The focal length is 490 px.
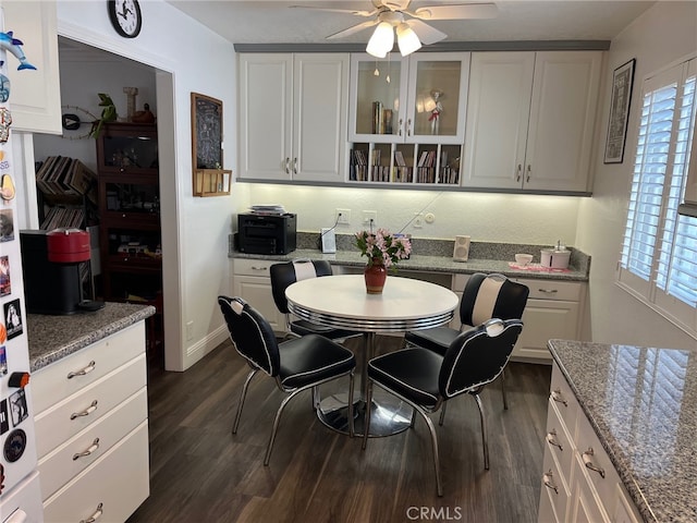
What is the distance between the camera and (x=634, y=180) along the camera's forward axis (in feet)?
9.48

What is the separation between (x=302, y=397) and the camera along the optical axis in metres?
3.19

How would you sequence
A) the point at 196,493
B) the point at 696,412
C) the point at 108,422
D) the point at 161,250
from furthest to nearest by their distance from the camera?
the point at 161,250, the point at 196,493, the point at 108,422, the point at 696,412

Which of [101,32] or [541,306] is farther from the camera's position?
[541,306]

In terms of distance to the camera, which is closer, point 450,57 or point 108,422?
point 108,422

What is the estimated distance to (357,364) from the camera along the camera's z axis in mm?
3838

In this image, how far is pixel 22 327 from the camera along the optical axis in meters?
1.26

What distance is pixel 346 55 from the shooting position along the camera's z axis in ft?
13.0

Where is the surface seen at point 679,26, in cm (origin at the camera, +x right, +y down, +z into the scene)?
(168, -119, 247)

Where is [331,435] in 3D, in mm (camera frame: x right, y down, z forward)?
(-95, 977, 2736)

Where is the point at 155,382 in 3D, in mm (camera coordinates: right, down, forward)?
(-1334, 838, 3355)

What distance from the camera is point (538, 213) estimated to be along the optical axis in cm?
417

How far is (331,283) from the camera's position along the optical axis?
308cm

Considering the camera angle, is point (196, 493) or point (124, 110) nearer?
point (196, 493)

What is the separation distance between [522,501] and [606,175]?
2354mm

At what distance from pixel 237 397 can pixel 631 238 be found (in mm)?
2619

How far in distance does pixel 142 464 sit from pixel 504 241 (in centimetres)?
332

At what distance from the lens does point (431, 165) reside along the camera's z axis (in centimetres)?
404

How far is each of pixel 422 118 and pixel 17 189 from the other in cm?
293

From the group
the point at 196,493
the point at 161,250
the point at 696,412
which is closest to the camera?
the point at 696,412

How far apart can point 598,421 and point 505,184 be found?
2.95 meters

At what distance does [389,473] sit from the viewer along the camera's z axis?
240 cm

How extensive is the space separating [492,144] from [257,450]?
2.85 m
